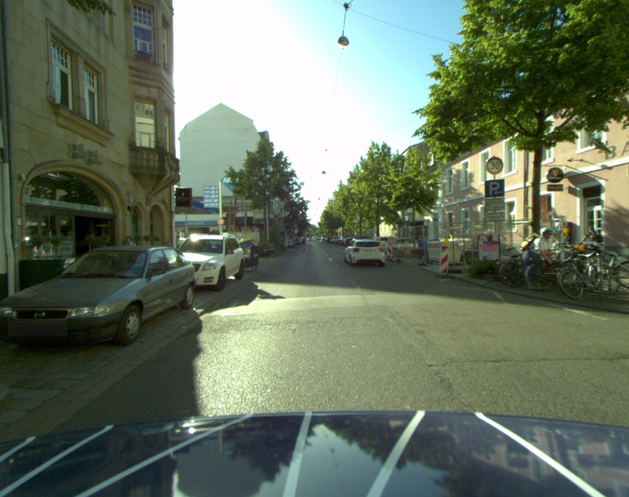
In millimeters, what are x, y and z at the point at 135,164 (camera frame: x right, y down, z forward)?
(-7077, -3303, 13005)

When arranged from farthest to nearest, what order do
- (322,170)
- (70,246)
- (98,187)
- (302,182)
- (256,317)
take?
(302,182) > (322,170) > (98,187) > (70,246) > (256,317)

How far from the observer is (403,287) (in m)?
10.3

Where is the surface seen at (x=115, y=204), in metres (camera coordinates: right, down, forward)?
(-7.39, -1.63, 12.19)

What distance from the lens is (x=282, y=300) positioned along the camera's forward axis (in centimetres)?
901

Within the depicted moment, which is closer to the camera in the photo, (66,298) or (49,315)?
(49,315)

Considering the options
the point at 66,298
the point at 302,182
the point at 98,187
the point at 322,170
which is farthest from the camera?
the point at 302,182

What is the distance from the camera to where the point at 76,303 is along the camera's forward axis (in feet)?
14.5

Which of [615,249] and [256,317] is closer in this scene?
[256,317]

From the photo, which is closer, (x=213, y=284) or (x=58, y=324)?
(x=58, y=324)

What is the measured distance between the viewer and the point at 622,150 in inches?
525

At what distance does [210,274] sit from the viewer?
9.27 metres

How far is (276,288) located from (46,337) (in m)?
7.34

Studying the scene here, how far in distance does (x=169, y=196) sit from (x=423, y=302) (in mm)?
13998

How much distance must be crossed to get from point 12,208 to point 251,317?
6.15 metres

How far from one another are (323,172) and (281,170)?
14.1ft

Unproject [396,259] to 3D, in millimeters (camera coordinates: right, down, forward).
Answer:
(4914, 686, 19953)

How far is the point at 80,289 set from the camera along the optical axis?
16.5 feet

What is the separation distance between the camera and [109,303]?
178 inches

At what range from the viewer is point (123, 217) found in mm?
12514

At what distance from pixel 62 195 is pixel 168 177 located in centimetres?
492

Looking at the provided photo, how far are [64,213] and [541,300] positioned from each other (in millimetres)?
13201

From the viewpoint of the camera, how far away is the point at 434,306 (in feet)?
24.7
